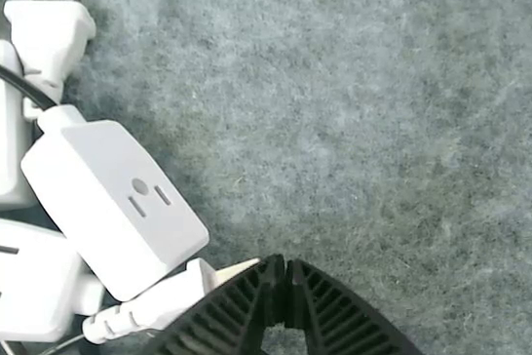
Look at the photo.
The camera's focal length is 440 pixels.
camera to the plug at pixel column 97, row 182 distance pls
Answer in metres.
About 0.119 metres.
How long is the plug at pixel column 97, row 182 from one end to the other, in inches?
About 2.3 inches.
